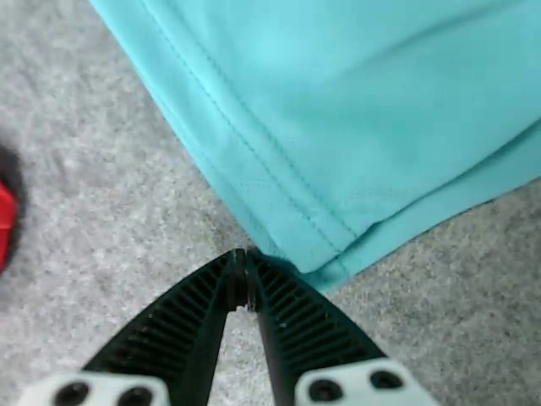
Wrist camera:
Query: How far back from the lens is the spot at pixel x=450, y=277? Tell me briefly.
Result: It's about 0.124 m away.
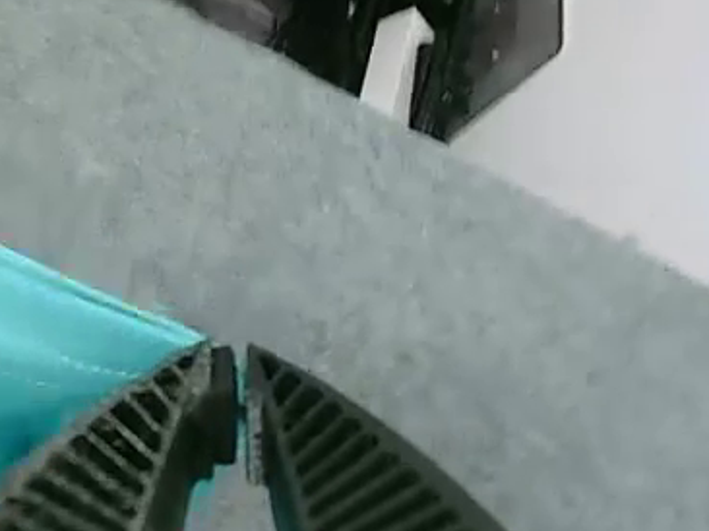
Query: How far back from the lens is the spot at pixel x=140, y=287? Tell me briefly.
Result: It's about 0.376 m away.
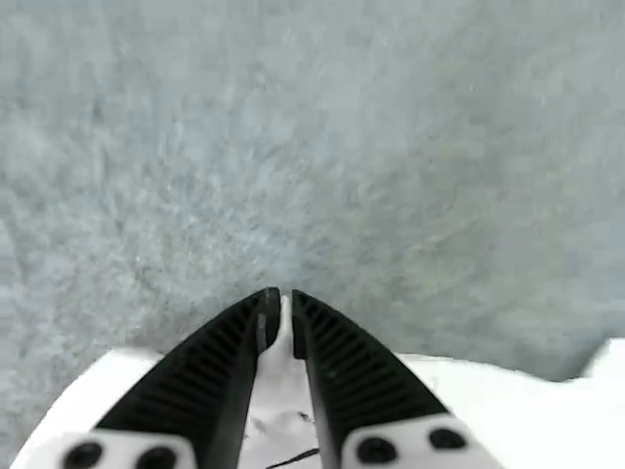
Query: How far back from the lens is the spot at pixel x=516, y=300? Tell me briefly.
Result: It's about 0.218 m away.
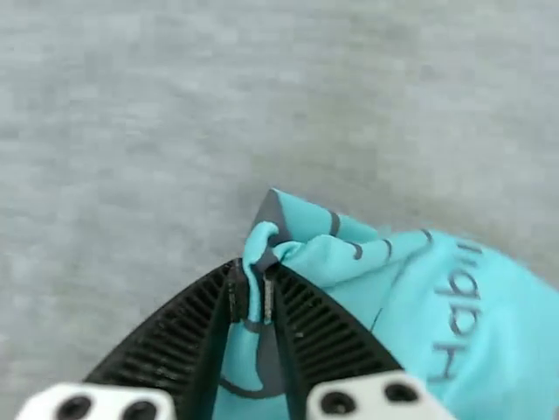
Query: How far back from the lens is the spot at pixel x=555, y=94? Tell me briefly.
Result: It's about 0.239 m away.
